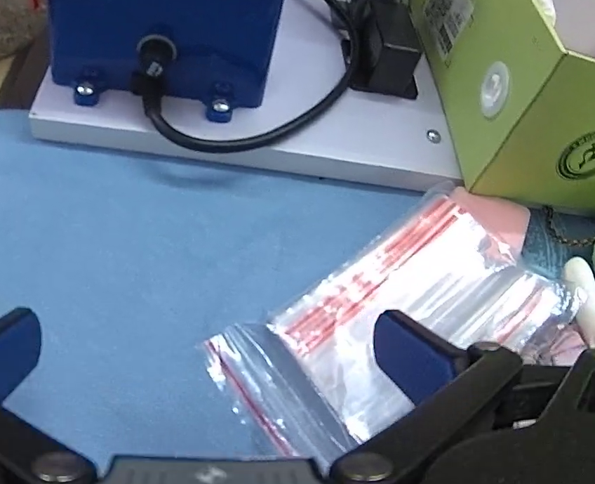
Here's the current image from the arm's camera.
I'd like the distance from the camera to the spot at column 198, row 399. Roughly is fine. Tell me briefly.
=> The depth is 18 cm.
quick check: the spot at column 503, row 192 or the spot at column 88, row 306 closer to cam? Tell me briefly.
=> The spot at column 88, row 306 sits closer.
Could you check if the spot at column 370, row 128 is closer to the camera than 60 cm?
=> yes
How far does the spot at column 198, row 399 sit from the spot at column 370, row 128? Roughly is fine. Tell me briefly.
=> Estimated: 15 cm.
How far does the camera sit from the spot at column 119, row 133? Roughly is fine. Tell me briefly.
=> The camera is 21 cm from the spot at column 119, row 133.
